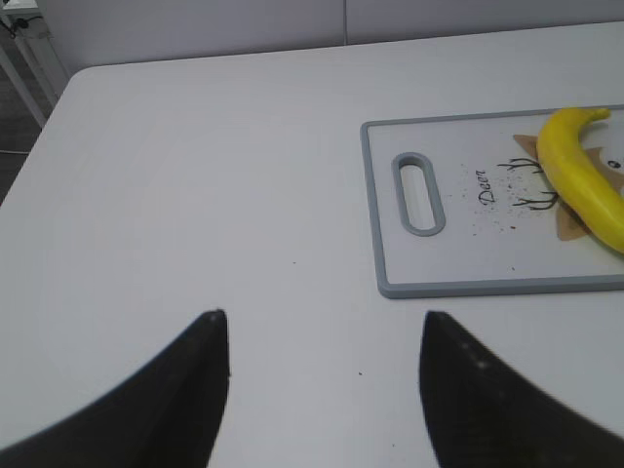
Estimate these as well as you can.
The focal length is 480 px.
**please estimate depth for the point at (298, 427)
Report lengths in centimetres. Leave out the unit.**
33.7

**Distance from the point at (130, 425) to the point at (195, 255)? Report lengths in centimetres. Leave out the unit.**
38.2

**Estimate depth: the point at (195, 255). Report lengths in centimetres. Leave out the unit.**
44.4

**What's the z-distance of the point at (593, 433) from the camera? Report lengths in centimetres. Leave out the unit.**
7.0

